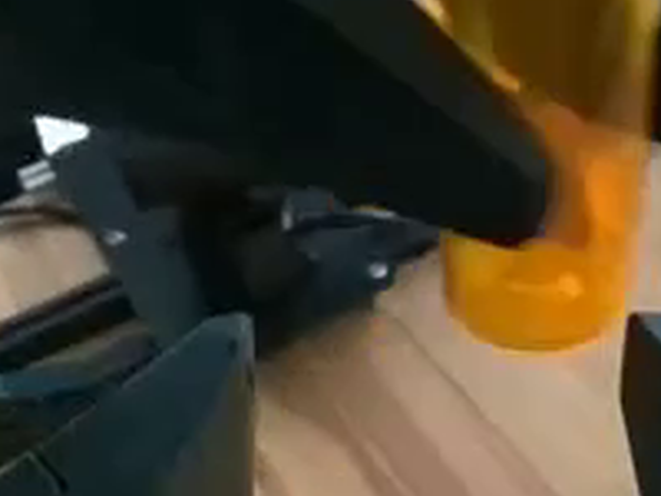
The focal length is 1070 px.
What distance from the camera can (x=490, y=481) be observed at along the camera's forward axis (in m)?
0.498

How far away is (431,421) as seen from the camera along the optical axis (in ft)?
1.724

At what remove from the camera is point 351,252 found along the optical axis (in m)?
0.571

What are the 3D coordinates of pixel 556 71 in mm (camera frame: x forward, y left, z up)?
(83, -18, 14)

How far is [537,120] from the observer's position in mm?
86

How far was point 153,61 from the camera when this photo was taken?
0.100 meters

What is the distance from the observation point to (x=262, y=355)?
0.560 meters

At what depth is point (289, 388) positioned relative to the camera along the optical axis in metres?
0.547

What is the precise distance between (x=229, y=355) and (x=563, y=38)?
3.9cm

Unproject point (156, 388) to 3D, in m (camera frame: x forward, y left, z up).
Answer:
(0.087, 0.014, -0.011)

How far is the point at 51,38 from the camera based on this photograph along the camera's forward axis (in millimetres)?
106

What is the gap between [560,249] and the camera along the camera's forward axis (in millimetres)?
94

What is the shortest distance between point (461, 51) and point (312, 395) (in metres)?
0.467

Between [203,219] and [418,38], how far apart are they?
1.472 ft

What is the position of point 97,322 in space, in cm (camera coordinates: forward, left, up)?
(58.2, 12.5, -3.9)
